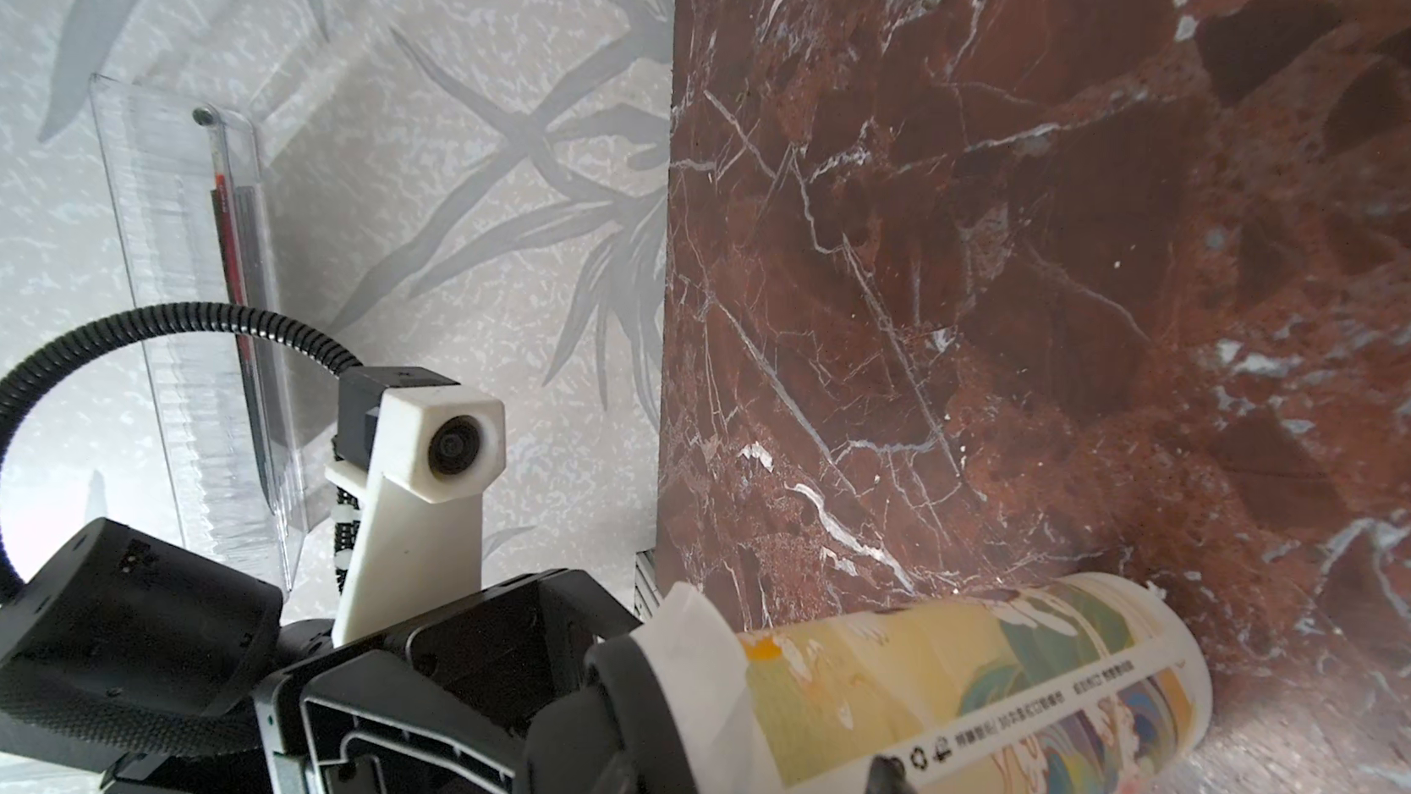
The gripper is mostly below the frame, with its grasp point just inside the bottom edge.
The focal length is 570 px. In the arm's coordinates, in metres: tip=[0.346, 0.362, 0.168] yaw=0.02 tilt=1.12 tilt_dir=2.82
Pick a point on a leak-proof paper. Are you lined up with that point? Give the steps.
Leak-proof paper: pixel (700, 646)
Where the gripper would land, going straight down: (1237, 599)
Gap right in the image ≈ -0.023 m
Gap up in the image ≈ 0.011 m, ignoring height (the point only appears below the landing spot because of the viewpoint)
Image right, in the arm's axes = (cos(yaw), sin(yaw)) = (cos(0.02), sin(0.02)) = (1.000, 0.020)
Image up, in the arm's axes = (-sin(yaw), cos(yaw)) = (-0.020, 1.000)
Move = gap right × image right + gap up × image up = -0.023 × (1.000, 0.020) + 0.011 × (-0.020, 1.000) = (-0.023, 0.011) m
New position = tip + move = (0.346, 0.362) + (-0.023, 0.011) = (0.323, 0.373) m
Length of the move = √((-0.023)² + 0.011²) = 0.025 m
Lined up (within 0.02 m)? 0.025 ≥ 0.02, so no
